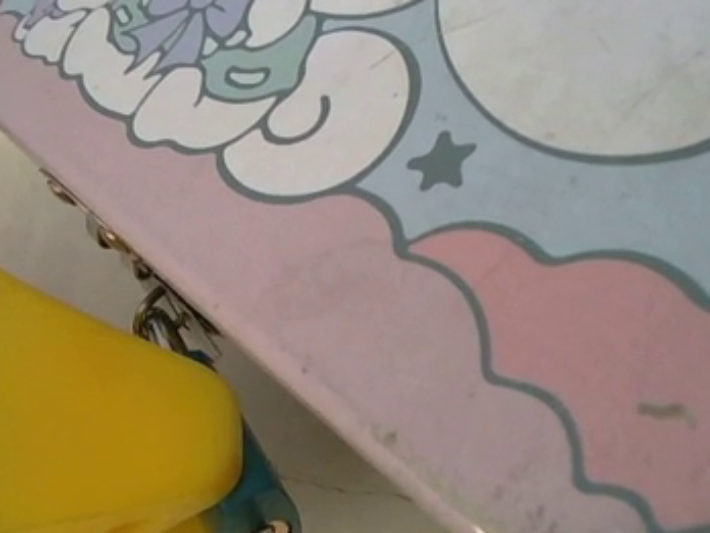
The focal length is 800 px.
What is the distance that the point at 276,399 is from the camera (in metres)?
0.19

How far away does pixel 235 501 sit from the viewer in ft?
0.32

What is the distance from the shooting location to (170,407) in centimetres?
9.6

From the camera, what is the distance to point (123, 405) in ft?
0.30

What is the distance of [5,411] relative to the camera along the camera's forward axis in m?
0.08

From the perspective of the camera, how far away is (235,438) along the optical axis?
0.10m

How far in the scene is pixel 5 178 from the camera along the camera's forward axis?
294 mm

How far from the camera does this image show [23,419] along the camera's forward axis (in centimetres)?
8.3

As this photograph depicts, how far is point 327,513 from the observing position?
167 millimetres

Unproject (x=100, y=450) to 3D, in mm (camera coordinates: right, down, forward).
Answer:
(-28, 21, 87)

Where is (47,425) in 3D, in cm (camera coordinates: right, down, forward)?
(-3.3, 1.7, 8.4)

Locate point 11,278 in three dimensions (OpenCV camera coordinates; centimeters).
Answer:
(-4.1, 0.1, 9.2)
